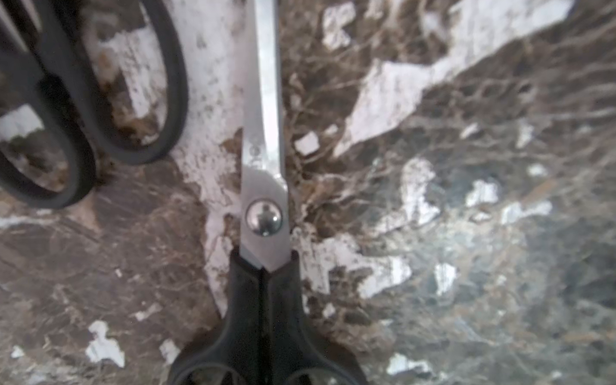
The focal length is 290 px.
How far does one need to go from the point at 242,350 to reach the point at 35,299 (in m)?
0.07

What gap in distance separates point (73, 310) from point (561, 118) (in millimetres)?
139

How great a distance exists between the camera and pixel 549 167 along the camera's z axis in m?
0.07

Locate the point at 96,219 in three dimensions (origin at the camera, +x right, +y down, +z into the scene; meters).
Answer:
(-0.060, 0.007, 0.073)

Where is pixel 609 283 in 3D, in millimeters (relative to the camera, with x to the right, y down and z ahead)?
(75, 22, 83)

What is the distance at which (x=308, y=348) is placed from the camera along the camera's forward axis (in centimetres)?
7.6

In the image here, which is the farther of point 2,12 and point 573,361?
point 573,361

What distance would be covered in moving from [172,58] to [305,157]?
0.04 m

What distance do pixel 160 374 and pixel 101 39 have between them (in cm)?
9.6

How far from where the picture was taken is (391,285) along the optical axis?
0.08 meters

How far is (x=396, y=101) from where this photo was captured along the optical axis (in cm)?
6.8

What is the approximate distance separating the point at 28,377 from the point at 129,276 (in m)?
0.07

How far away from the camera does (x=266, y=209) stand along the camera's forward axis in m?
0.07

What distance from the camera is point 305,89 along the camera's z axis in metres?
0.07

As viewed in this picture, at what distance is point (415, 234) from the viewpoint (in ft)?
0.26

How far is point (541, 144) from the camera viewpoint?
0.07 m

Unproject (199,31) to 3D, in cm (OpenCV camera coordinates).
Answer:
(-2.4, -3.2, 6.2)

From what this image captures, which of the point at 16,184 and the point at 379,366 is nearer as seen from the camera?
the point at 16,184

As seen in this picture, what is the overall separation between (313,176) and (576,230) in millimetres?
64

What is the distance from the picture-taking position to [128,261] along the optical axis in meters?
0.08
